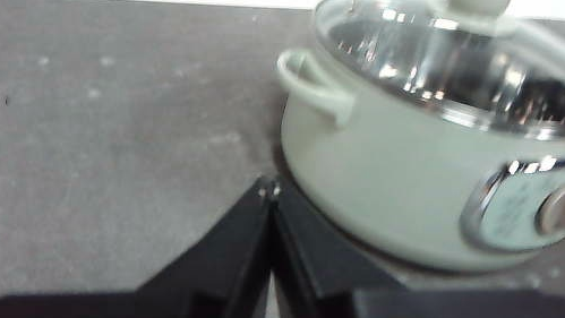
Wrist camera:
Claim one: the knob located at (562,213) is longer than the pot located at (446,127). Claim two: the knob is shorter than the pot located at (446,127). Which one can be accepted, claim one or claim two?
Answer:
claim two
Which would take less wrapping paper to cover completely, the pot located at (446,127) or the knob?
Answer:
the knob
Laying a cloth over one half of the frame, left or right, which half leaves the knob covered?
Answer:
right
